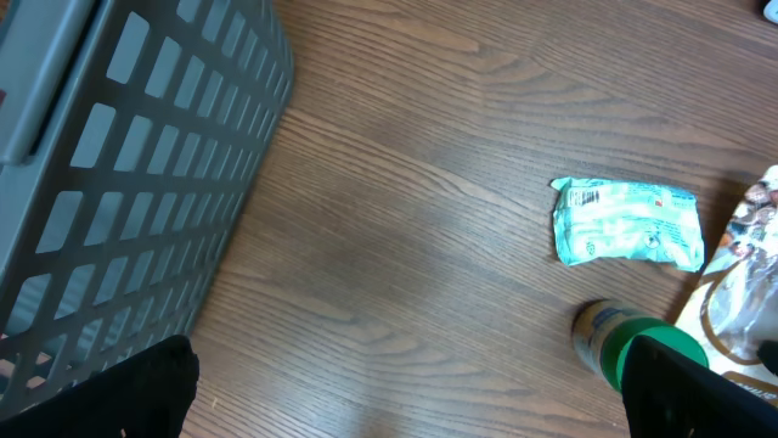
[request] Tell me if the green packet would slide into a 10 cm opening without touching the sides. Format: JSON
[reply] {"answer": true}
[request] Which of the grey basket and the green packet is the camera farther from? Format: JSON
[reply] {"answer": "green packet"}
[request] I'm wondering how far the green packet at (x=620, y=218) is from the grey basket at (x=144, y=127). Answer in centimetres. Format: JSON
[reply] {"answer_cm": 35.2}
